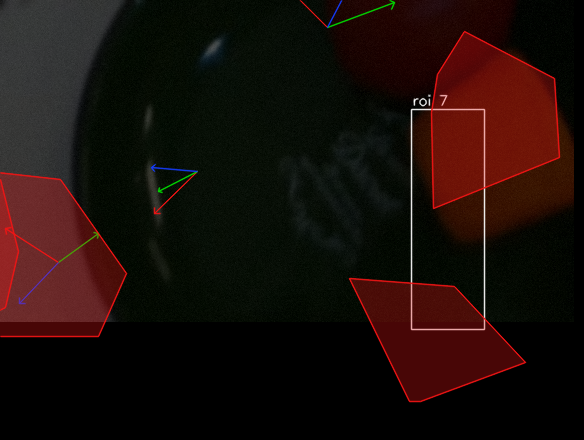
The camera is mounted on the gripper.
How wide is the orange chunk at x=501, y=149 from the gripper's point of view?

I'd estimate 5.1cm.

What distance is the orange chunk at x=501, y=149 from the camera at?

Around 34.8cm.

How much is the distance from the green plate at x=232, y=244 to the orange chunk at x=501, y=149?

I get 12.4cm.

